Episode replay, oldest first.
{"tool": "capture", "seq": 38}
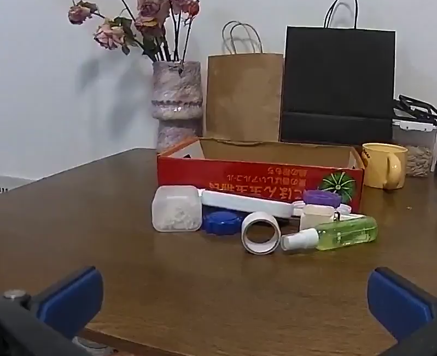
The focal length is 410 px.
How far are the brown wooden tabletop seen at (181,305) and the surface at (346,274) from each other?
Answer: 17.8 cm.
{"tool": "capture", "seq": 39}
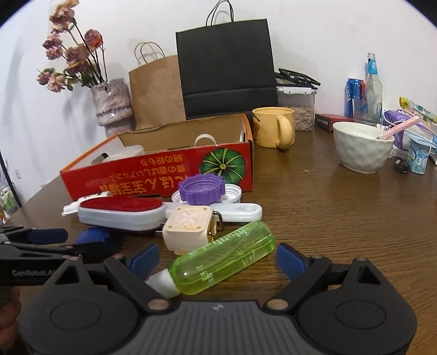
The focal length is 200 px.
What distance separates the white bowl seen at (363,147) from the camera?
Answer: 24.6 cm.
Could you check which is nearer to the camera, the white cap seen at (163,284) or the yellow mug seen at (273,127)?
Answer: The white cap.
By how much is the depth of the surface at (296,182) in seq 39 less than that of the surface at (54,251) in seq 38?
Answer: 17.7 cm.
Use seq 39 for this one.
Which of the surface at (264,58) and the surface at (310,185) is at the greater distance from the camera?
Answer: The surface at (264,58).
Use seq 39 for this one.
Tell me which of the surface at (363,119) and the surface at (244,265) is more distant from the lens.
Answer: The surface at (363,119).
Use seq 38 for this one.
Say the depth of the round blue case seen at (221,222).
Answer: 52.3 cm.
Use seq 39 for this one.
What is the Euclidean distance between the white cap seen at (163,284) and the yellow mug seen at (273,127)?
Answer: 35.9 cm.
